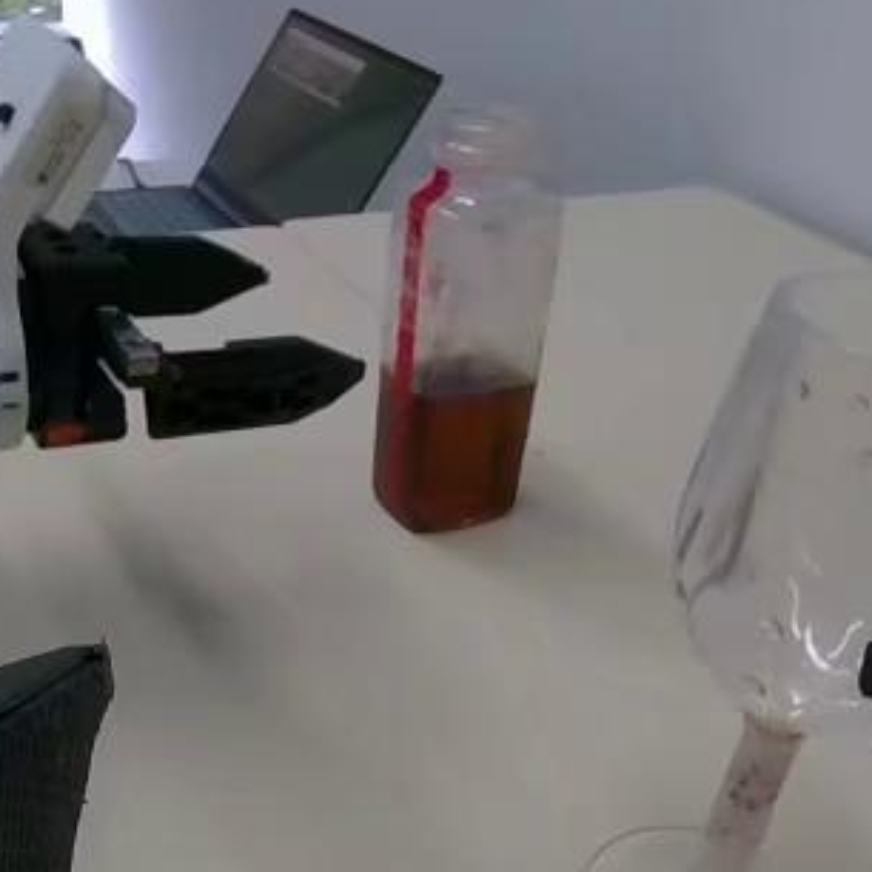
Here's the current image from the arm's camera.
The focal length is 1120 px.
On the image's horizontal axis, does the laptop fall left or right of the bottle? left
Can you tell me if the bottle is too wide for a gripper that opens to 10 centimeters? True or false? false
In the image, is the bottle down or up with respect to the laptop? down
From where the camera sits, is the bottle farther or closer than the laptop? closer
